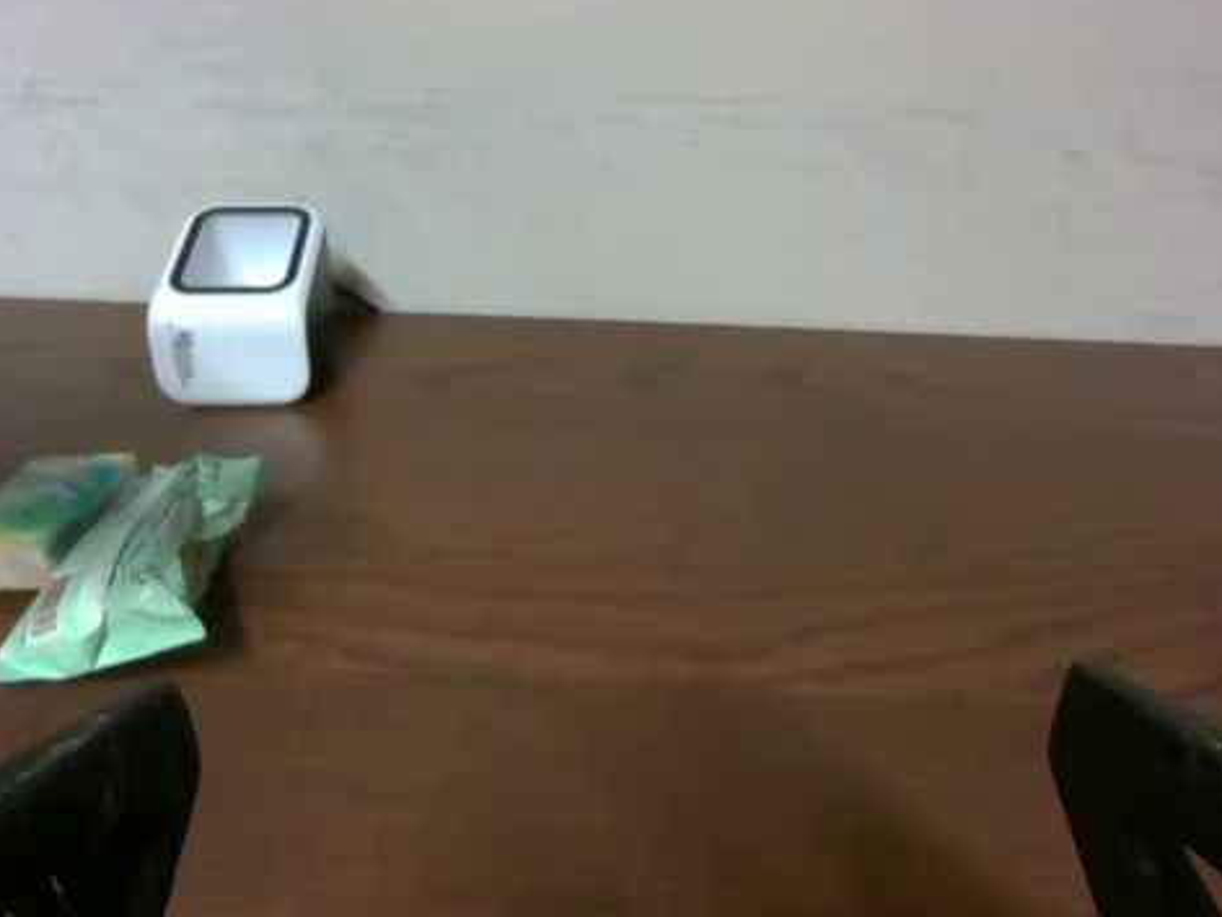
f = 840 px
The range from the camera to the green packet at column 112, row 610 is 298 millimetres.
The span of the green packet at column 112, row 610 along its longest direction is 103 millimetres.
